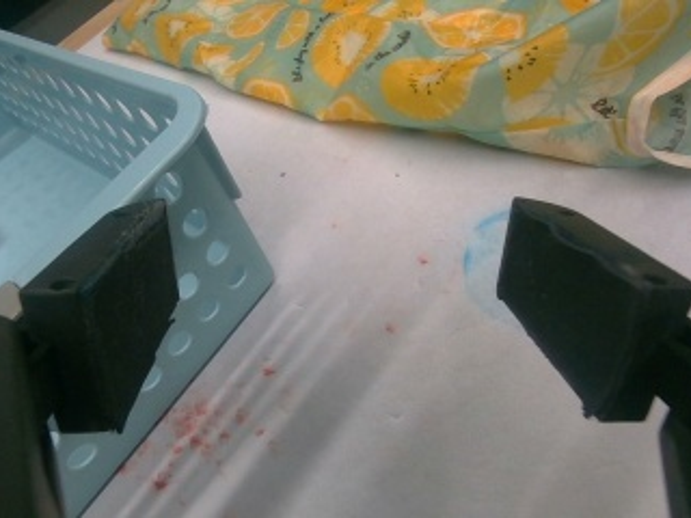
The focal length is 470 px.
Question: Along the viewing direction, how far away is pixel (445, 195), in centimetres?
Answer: 18.7 centimetres, roughly.

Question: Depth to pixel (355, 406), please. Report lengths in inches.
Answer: The depth is 5.8 inches.

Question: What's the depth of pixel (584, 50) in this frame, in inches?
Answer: Roughly 6.6 inches.

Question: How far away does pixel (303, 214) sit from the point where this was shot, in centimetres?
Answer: That's 20.0 centimetres.

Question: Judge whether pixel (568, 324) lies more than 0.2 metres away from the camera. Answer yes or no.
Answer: No

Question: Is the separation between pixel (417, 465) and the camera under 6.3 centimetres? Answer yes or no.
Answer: No

